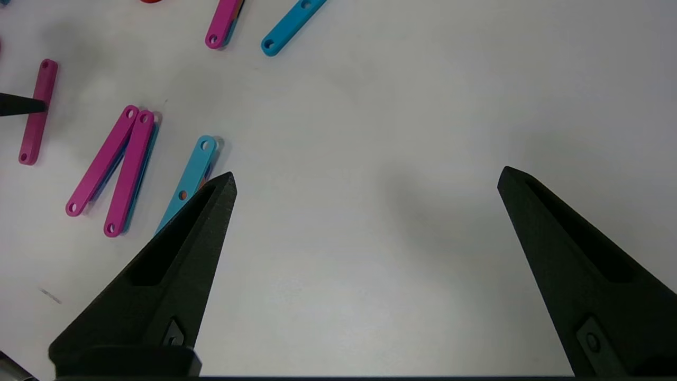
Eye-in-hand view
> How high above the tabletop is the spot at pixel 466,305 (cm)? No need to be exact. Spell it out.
zero centimetres
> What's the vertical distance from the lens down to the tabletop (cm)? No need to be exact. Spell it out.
twenty-seven centimetres
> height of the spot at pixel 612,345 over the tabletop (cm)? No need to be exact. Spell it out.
eighteen centimetres
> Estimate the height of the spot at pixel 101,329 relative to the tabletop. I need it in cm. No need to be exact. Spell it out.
twenty-one centimetres
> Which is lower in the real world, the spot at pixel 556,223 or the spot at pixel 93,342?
the spot at pixel 556,223
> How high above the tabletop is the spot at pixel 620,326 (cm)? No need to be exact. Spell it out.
eighteen centimetres
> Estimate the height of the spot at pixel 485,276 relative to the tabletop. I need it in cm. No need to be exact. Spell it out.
zero centimetres
